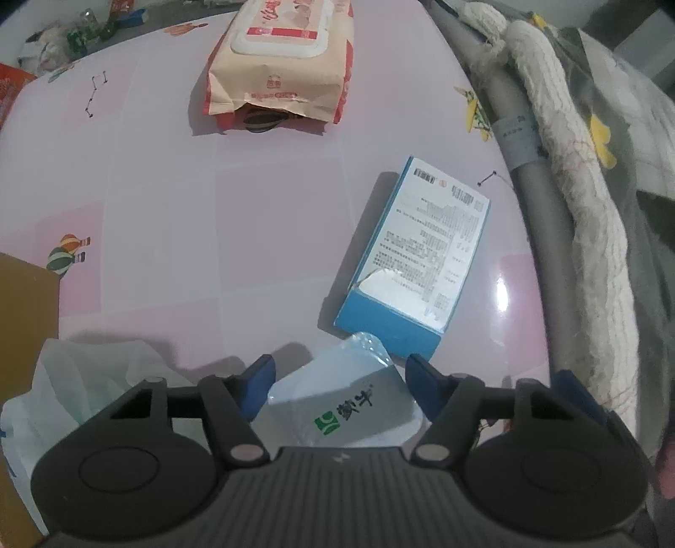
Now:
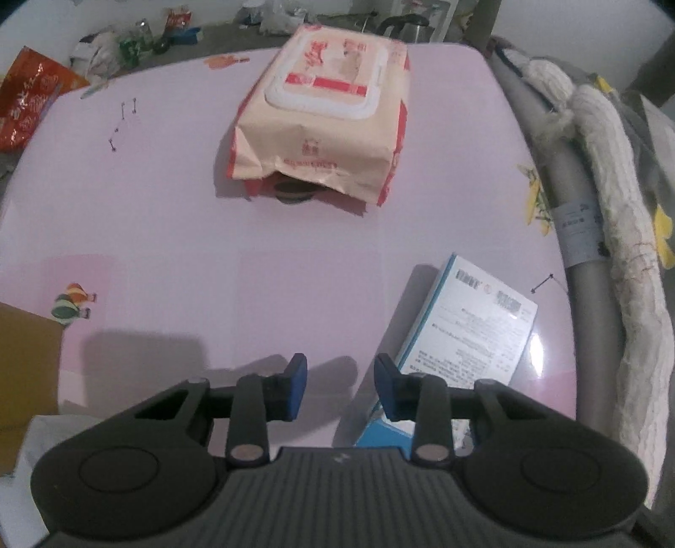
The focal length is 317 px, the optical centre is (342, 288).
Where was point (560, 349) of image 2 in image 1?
[514, 234]
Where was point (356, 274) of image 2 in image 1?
[322, 179]
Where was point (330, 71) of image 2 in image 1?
[285, 22]
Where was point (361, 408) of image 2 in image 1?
[341, 289]
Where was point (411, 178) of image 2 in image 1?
[361, 102]
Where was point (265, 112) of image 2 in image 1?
[232, 58]
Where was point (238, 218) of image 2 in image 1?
[215, 149]
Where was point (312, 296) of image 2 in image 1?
[287, 200]
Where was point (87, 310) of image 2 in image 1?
[82, 254]
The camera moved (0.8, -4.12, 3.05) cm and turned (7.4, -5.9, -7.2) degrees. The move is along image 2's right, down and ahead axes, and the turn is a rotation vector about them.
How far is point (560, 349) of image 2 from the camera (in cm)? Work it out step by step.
Same point in image 1: (514, 234)
Lens distortion: too large to triangulate
Estimated depth: about 19.1 cm
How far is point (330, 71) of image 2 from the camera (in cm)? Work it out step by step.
Same point in image 1: (285, 22)
Lens distortion: too large to triangulate
Estimated depth: about 18.9 cm
